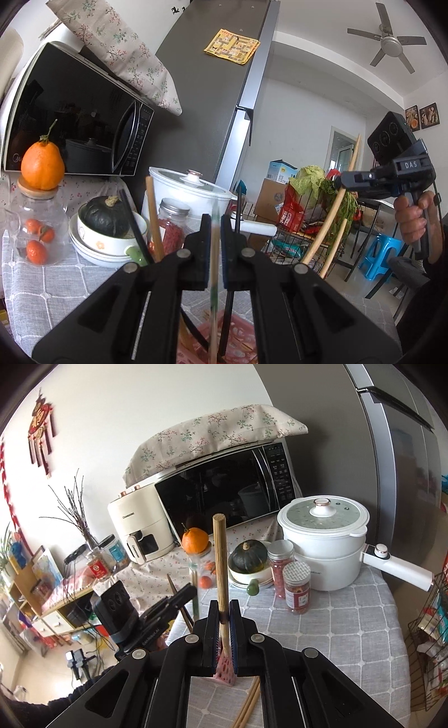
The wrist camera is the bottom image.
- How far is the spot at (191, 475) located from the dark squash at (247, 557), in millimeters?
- approximately 298 mm
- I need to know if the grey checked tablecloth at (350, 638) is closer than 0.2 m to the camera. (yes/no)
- no
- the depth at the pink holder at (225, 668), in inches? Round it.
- approximately 10 in
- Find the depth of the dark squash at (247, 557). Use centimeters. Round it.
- approximately 45 cm
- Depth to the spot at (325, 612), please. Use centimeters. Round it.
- approximately 33 cm
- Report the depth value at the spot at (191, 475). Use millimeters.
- approximately 471 mm
